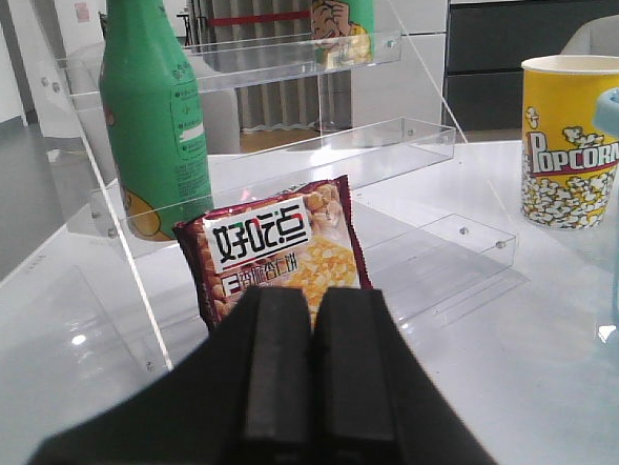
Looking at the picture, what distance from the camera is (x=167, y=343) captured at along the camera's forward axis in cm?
43.9

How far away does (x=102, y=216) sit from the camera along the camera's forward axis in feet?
1.230

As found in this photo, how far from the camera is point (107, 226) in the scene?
0.371 meters

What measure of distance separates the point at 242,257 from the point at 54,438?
0.961 feet

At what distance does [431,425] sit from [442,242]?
51.8 cm

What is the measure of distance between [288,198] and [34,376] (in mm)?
242

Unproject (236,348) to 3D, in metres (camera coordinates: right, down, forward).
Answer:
(-0.012, 0.020, 0.090)

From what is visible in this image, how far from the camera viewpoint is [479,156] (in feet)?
2.778

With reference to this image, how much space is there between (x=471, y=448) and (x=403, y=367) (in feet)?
0.060

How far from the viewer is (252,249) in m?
0.362

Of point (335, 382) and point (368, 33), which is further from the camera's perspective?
point (368, 33)

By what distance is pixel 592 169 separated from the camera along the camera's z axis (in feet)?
1.770

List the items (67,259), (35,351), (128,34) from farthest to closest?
(67,259), (35,351), (128,34)

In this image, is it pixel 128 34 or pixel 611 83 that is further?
pixel 611 83

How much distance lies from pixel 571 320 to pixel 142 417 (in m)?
0.437

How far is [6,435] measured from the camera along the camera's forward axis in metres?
0.358

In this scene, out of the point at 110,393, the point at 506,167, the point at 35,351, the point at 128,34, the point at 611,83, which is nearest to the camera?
the point at 128,34

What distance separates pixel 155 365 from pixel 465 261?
1.035 feet

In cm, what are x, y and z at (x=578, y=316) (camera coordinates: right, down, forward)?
(22.6, 7.0, 43.8)

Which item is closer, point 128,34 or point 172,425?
point 172,425

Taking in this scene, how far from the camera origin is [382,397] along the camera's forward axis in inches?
3.12

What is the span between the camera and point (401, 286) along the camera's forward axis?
1.632ft

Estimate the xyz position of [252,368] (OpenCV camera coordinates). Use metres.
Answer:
(-0.009, 0.022, 0.086)
